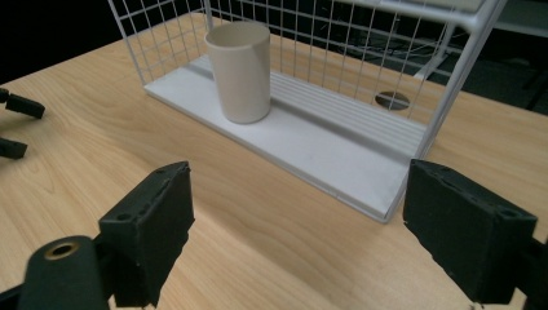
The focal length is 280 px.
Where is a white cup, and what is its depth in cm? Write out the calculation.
Position in the image: (237, 40)
Edge pixels: (237, 22), (237, 122)
Size in pixels = 122 - 22 = 100 px
Actual size ~ 11.8 cm
Distance from the camera = focal length * actual size / size in pixels = 280 * 11.8 / 100 = 33.0 cm
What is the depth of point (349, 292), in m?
0.23
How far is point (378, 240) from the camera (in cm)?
25.8
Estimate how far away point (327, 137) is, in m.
0.34
